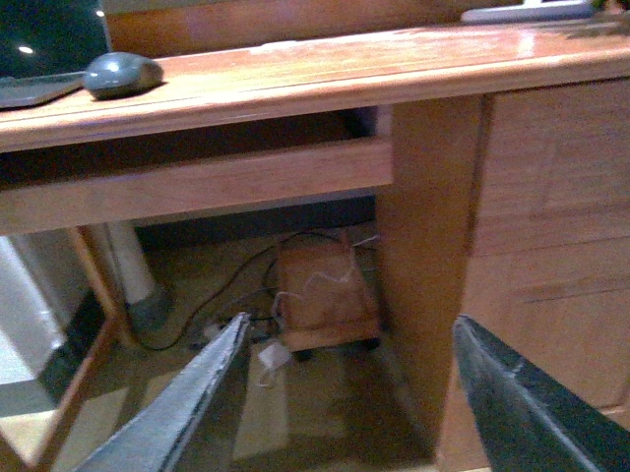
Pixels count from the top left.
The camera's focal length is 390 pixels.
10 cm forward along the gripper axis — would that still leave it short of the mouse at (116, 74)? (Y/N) Y
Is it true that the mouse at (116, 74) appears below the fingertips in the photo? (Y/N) N
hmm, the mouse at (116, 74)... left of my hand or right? left
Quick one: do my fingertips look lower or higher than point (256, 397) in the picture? higher
